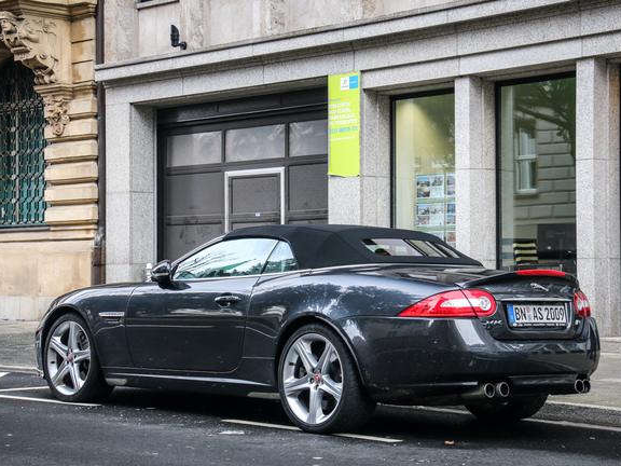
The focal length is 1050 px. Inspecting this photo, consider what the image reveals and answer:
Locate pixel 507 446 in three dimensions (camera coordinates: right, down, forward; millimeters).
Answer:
(1185, 1283, 6359)

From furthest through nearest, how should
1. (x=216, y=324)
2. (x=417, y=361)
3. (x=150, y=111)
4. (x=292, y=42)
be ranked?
(x=150, y=111), (x=292, y=42), (x=216, y=324), (x=417, y=361)

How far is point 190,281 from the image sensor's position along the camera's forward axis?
25.6 feet

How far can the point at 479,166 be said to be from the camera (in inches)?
543

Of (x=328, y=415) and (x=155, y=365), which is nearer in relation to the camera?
(x=328, y=415)

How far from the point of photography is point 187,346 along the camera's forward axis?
24.9 feet

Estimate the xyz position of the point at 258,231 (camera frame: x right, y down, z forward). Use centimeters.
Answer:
(-38, -1, 767)

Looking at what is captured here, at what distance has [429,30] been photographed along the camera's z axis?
45.2ft

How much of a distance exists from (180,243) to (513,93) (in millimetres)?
6653

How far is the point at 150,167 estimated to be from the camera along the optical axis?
17952mm

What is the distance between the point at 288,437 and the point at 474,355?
4.38ft

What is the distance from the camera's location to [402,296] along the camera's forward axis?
6.39 m

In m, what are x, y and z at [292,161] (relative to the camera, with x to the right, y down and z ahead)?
(-0.27, -1.10, 16.12)

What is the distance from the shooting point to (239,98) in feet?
54.8

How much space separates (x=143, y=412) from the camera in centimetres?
793

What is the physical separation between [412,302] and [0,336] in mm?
10907

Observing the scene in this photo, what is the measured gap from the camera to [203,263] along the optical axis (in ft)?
25.8

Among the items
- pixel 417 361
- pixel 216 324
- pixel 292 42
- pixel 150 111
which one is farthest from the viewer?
pixel 150 111

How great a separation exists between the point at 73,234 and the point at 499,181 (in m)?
7.91

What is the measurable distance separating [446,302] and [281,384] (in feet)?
4.39

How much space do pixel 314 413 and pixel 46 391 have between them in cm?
355

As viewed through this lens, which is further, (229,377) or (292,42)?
(292,42)
